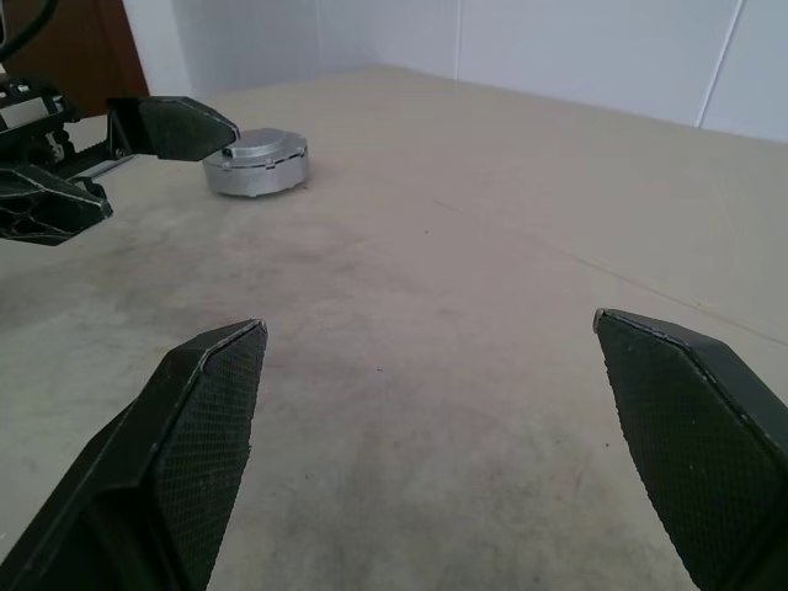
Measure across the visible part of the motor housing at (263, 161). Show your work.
Real size ≈ 7.8 cm
Edges: (205, 171), (307, 154)
Size in the image = √((307 − 205)² + (171 − 154)²) = 103 px
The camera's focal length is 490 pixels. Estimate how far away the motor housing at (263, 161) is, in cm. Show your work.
Distance from the camera = focal length × real size / size in the image = 490 × 7.8 / 103 = 37.1 cm
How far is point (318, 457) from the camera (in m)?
0.181
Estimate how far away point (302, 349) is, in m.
0.232
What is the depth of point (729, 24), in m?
0.496
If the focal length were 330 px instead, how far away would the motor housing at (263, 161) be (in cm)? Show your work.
Distance from the camera = focal length × real size / size in the image = 330 × 7.8 / 103 = 25.0 cm
